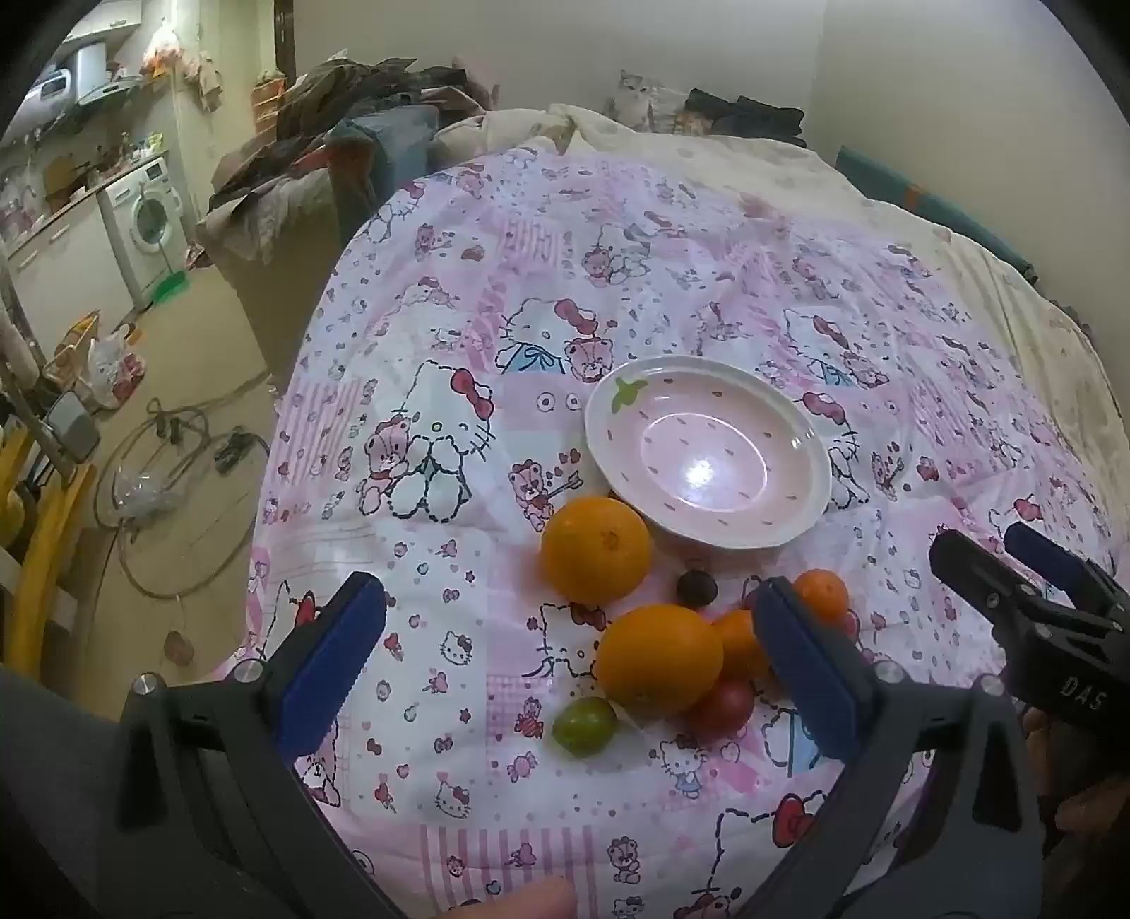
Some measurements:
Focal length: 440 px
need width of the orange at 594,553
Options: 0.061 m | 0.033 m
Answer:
0.061 m
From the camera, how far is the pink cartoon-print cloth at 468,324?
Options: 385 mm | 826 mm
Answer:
385 mm
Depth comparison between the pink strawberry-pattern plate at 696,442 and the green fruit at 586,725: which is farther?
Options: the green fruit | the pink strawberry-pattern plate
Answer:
the pink strawberry-pattern plate
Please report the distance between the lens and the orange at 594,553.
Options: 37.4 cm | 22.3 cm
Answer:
22.3 cm
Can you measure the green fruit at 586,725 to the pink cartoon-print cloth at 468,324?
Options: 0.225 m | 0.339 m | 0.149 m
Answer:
0.339 m
